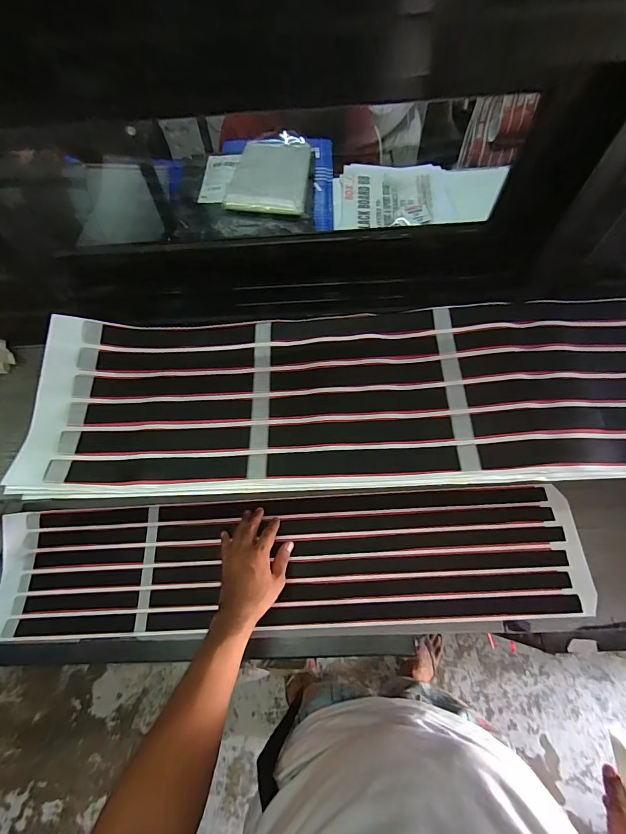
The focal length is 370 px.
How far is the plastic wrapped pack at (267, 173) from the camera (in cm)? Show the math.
Edges: (225, 190), (307, 190)
True size ≈ 11.0 cm
Size in pixels = 307 - 225 = 82 px
Distance = focal length · true size / size in pixels = 370 · 11.0 / 82 = 49.6 cm
